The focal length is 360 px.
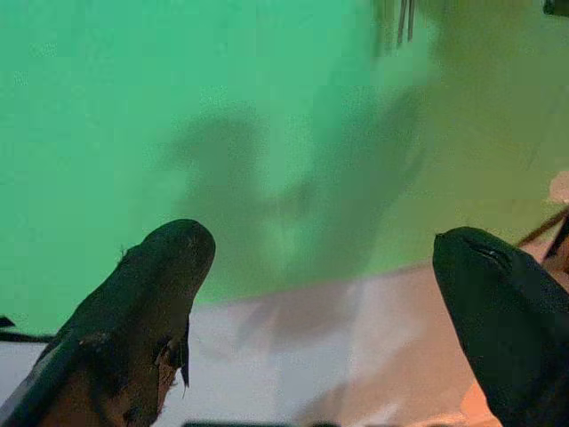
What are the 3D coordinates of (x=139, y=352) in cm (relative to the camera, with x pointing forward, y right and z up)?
(6.4, -2.6, -2.5)

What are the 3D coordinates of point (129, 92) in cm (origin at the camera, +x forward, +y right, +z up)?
(23.0, -10.1, 7.6)

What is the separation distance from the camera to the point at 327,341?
1.497 feet

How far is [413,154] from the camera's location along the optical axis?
30.2cm

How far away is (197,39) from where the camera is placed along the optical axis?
0.721 ft

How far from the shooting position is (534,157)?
332 mm

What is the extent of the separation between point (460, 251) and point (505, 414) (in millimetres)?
35

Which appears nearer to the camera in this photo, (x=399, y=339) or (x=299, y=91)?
(x=299, y=91)

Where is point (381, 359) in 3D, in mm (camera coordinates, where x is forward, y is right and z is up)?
(514, 134, -209)

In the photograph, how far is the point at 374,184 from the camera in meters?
0.31

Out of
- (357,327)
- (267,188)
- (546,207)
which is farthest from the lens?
(357,327)

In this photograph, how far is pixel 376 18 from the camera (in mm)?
231

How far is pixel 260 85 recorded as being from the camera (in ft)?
0.80

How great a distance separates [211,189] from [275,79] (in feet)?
0.32

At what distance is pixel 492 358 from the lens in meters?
0.07

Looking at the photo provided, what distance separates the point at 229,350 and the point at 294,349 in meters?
0.08

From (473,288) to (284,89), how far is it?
0.662 feet

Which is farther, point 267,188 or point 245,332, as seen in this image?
point 245,332

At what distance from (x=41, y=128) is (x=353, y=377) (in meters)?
0.49

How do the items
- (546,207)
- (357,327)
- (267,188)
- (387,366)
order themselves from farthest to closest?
(387,366) > (357,327) > (546,207) > (267,188)

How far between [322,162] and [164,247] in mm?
222

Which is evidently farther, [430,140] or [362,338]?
[362,338]

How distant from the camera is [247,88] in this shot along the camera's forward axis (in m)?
0.24
